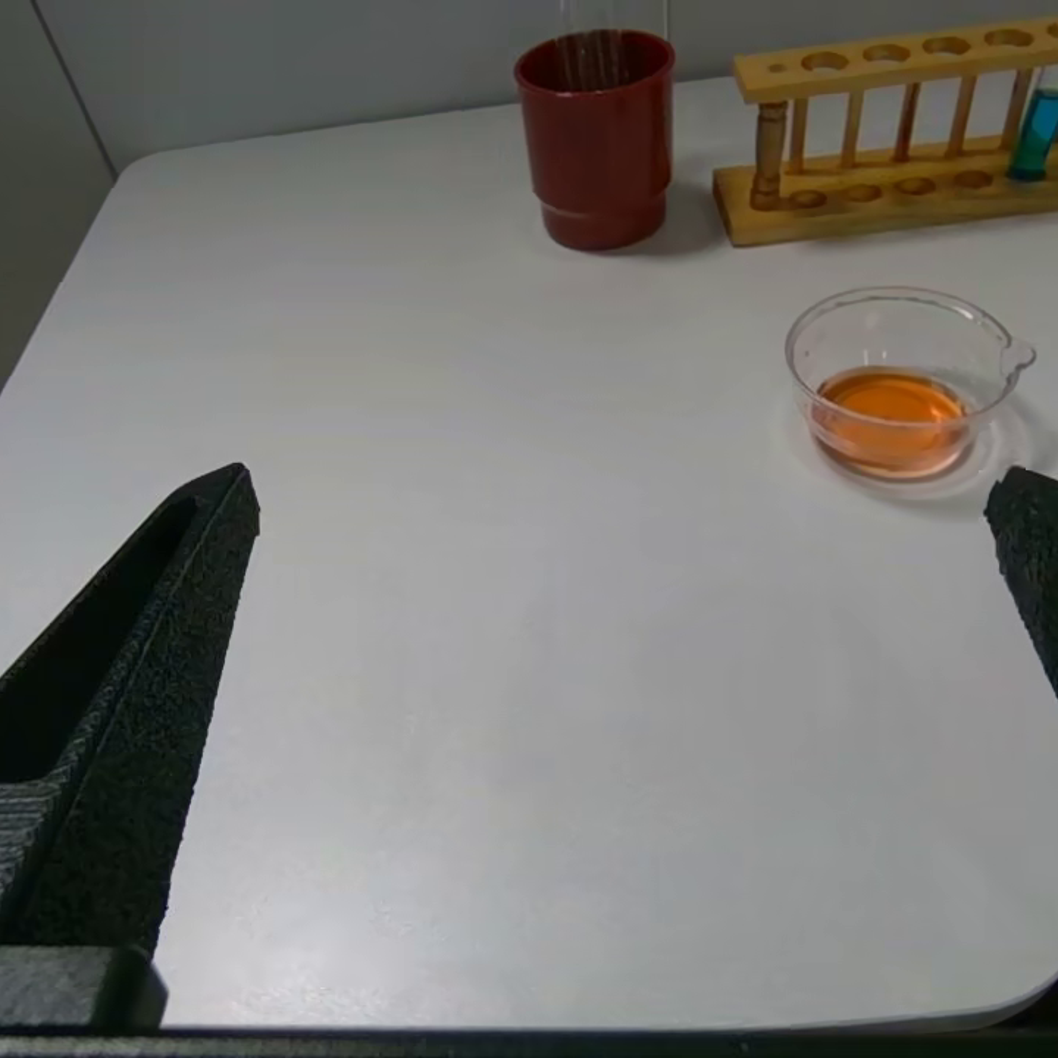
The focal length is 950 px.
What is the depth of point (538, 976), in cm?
26.6
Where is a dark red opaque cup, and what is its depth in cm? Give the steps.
Position in the image: (597, 130)
Opposite edges: (528, 140), (670, 140)
Span in pixels = 670 - 528 = 142 px
Actual span ≈ 7.3 cm
Distance = focal length * actual span / span in pixels = 950 * 7.3 / 142 = 48.8 cm
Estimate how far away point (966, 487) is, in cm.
37.5
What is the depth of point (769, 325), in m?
0.46
